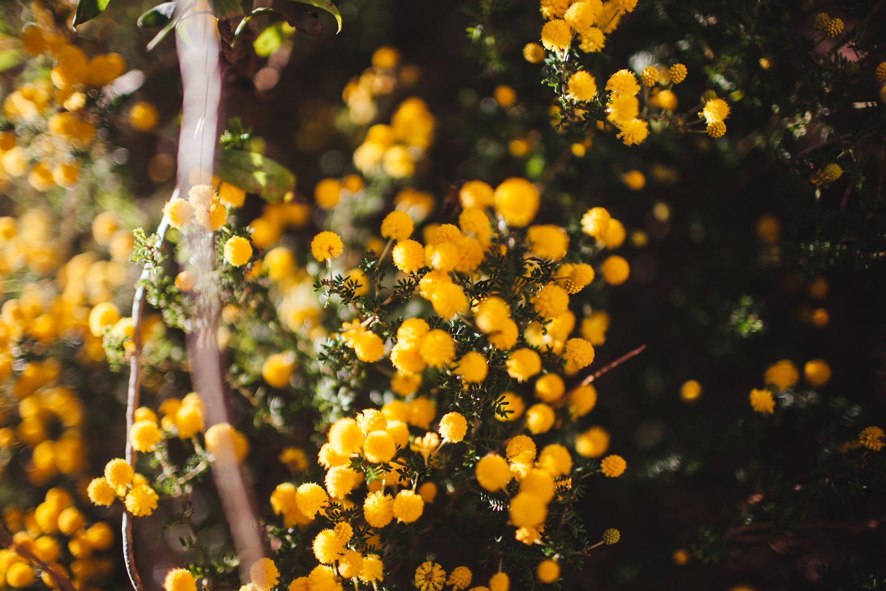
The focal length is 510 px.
Longest side of the flower cluster at (787, 381) — how long in cm? -> About 3.1 centimeters
Longest side of the small green leaflet at (254, 173) — how long in cm? -> About 2.8 centimeters
How wide is the thin twig at (612, 365) from the gripper's point of view in cm? -> About 0.2 centimeters
Before I do anything, I need to know how wide the small green leaflet at (254, 173) is. (Unit: cm) -> About 1.4 centimeters
